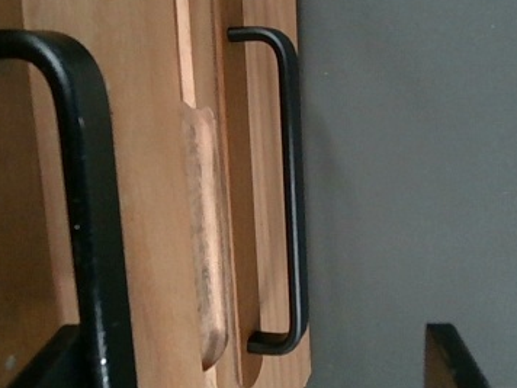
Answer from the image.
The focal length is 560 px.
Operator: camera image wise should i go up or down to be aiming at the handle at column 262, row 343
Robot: down
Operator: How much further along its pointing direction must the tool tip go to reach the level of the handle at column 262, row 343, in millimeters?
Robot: 133
